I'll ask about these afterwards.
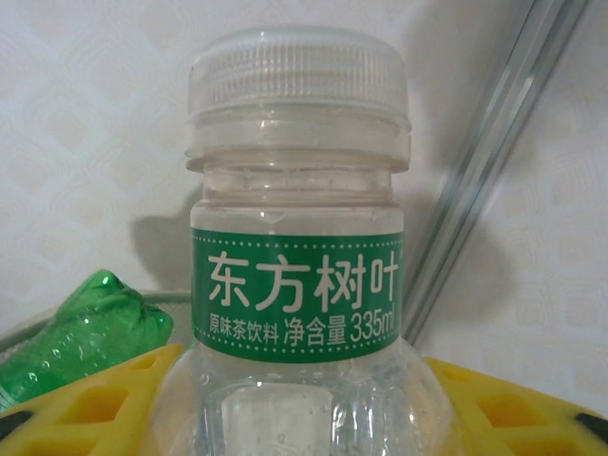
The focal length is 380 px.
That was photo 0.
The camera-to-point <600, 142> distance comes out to twenty-seven centimetres.
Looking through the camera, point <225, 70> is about eight centimetres away.
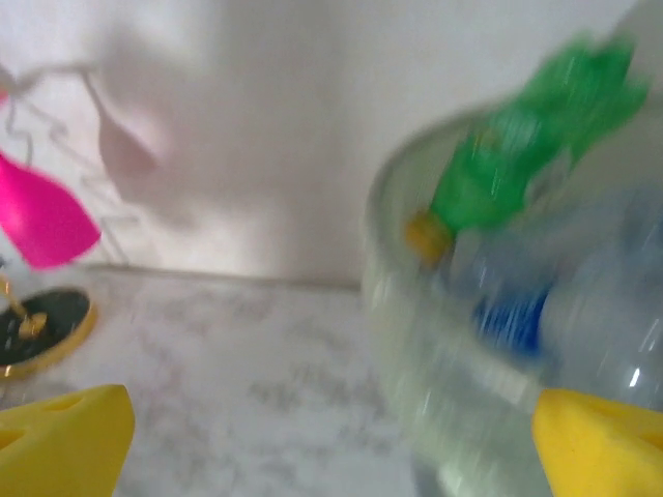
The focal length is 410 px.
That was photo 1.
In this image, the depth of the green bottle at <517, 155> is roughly twenty-two centimetres.
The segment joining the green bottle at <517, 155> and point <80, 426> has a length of twenty-three centimetres.
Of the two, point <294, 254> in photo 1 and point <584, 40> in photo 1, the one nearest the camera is point <584, 40> in photo 1.
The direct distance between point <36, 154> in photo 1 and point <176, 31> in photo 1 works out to thirty-one centimetres.
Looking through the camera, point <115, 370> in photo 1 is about fifty centimetres away.
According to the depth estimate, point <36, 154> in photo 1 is fifty-six centimetres from the camera.
